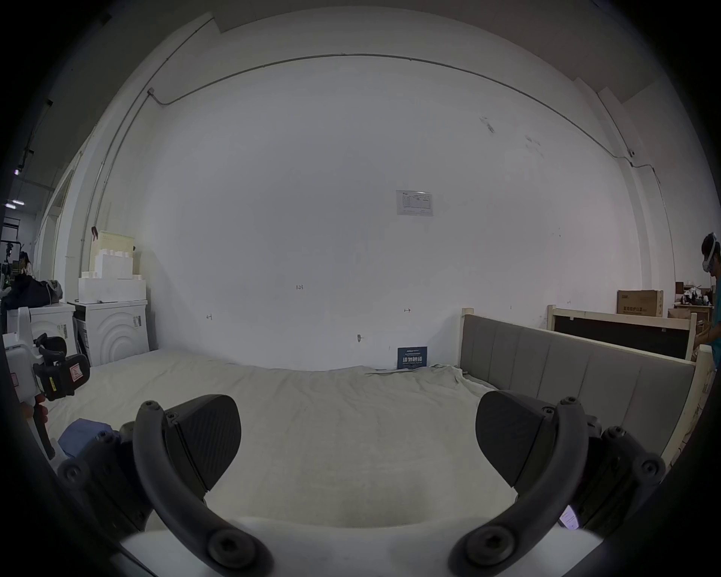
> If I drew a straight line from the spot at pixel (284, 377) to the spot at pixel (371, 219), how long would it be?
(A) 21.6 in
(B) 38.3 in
B
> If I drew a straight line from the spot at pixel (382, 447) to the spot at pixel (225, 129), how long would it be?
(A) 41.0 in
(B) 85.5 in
B
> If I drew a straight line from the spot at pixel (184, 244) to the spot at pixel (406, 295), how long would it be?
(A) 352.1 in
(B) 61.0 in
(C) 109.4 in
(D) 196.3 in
B
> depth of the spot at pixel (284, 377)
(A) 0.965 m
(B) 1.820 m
A
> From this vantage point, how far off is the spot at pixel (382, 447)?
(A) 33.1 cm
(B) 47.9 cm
B
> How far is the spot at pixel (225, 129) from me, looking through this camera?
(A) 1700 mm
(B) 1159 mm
B
